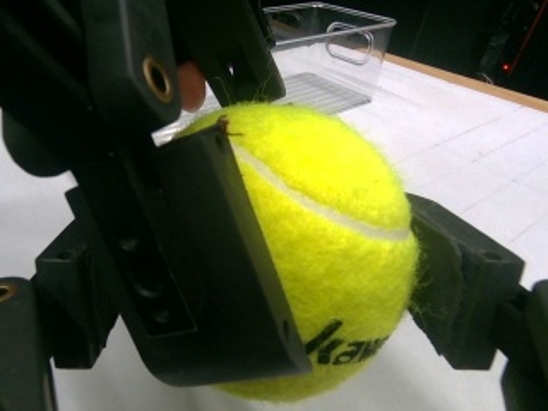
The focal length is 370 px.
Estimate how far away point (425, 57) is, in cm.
126.0
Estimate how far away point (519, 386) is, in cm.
6.0
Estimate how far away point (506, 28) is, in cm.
152.2
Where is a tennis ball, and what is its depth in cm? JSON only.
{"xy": [331, 208], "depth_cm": 5.3}
